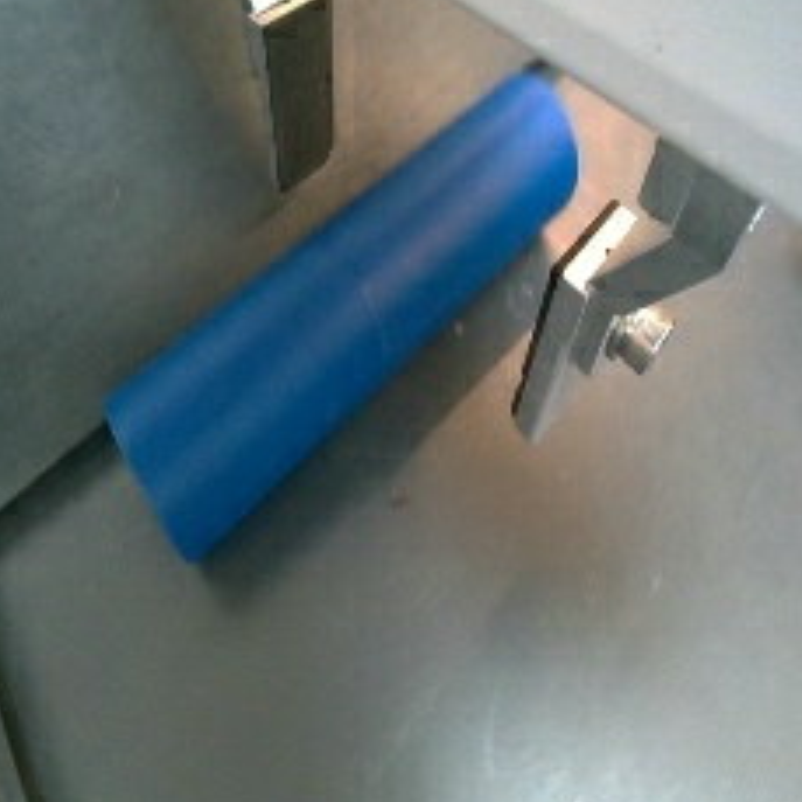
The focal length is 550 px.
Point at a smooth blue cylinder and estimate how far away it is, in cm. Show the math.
Position in the image: (225, 415)
Endpoints: (145, 485), (566, 116)
Size in pixels = √((566 - 145)² + (485 - 116)²) = 560 px
True size ≈ 14.7 cm
Depth = focal length · true size / size in pixels = 550 · 14.7 / 560 = 14.4 cm
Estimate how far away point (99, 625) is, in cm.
14.8
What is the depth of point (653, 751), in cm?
13.0
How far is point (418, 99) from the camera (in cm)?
20.8
